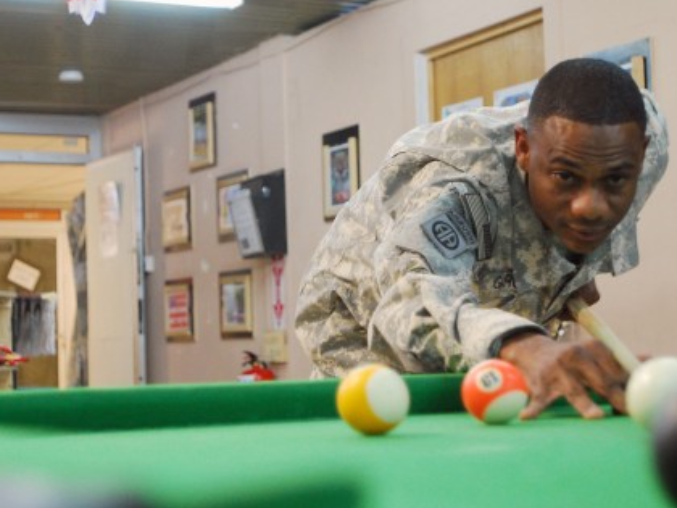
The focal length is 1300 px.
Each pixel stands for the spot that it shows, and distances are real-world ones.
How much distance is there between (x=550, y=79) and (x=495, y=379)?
1194mm

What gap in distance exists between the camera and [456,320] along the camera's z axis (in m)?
2.37

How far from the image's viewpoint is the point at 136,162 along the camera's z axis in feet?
34.6

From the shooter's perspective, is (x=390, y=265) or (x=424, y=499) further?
(x=390, y=265)

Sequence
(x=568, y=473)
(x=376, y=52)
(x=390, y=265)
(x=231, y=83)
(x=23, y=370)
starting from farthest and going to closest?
(x=23, y=370), (x=231, y=83), (x=376, y=52), (x=390, y=265), (x=568, y=473)

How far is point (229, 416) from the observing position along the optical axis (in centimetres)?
197

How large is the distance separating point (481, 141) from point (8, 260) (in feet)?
42.1

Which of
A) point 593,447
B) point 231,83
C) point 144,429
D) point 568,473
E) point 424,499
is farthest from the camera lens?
point 231,83

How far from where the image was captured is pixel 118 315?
10.7 m

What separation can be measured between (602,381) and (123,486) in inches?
49.8

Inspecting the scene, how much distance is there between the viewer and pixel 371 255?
129 inches

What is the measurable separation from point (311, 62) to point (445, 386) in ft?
21.2

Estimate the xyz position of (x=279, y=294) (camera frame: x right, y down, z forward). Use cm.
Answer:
(-39, 27, 869)

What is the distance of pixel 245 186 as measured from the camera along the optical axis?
29.1ft

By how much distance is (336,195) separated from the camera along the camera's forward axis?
802cm

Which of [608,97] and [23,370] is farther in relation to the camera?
[23,370]

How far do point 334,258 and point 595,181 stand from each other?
33.0 inches

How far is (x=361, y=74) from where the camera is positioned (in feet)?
25.8

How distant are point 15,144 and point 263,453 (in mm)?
10524

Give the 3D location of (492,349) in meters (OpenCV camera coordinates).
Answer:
(0.26, 0.16, 2.19)

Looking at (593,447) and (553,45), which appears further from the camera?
(553,45)

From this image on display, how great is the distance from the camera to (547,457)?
4.19 ft

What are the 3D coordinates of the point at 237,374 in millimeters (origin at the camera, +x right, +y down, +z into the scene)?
(-715, 858, 9214)
